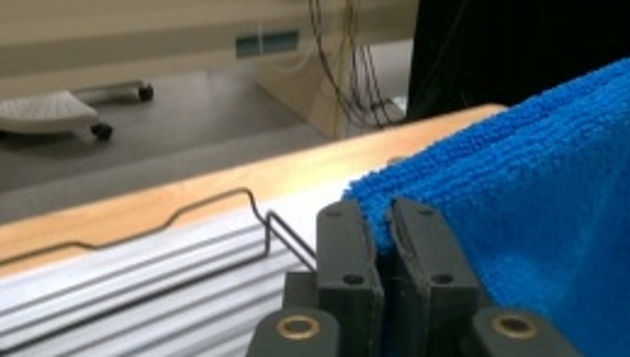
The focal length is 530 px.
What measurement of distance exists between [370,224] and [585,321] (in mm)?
105

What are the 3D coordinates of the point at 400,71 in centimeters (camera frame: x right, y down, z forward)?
(32.5, -40.5, 203.6)

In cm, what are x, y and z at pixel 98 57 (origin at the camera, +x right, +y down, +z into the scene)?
(-54.9, -30.7, 135.8)

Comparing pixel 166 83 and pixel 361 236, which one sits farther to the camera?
pixel 166 83

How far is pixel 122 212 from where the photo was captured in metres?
0.49

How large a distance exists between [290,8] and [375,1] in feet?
0.94

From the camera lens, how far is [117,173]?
1.61 metres

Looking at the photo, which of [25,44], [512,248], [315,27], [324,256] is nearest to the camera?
[324,256]

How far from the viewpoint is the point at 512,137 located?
0.458 feet

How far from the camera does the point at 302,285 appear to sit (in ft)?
0.29

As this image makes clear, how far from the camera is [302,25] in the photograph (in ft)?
5.34

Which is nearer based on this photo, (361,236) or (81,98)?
(361,236)

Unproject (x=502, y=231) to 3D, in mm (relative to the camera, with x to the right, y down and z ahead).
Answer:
(45, 13, 125)

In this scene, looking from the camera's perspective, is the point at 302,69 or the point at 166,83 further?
the point at 166,83

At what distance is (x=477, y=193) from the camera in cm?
11.6

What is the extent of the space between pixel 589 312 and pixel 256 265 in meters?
0.28

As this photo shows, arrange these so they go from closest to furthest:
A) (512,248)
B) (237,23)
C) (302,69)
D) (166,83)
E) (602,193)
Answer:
(512,248) < (602,193) < (237,23) < (302,69) < (166,83)

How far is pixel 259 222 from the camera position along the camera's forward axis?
0.46m

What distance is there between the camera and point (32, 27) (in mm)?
1246

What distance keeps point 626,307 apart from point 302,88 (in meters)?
1.86

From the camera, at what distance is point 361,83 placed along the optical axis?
1.89m

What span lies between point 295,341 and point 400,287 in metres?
0.03

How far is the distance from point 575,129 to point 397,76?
1.95 metres
